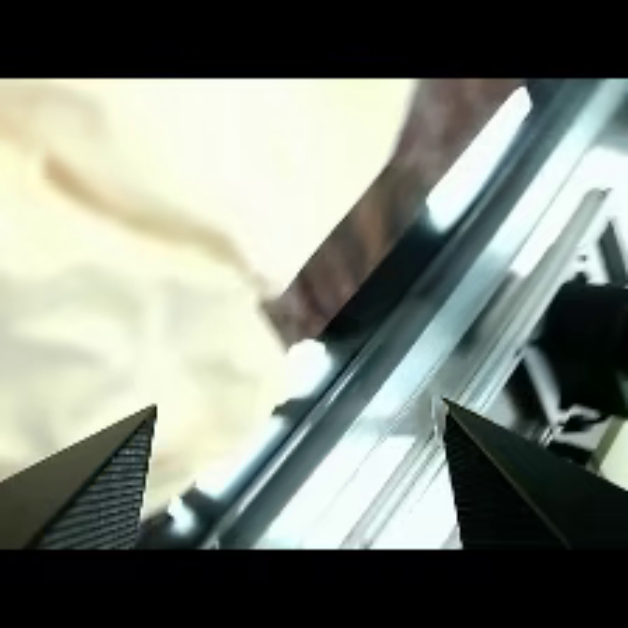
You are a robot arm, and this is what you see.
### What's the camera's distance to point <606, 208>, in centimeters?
72.6

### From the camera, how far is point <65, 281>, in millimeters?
353

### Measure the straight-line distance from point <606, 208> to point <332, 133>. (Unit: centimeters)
40.3

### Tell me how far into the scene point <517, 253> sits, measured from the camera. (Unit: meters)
0.645

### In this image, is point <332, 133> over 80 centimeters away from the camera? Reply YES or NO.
NO.

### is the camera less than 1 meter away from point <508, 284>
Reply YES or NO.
YES.

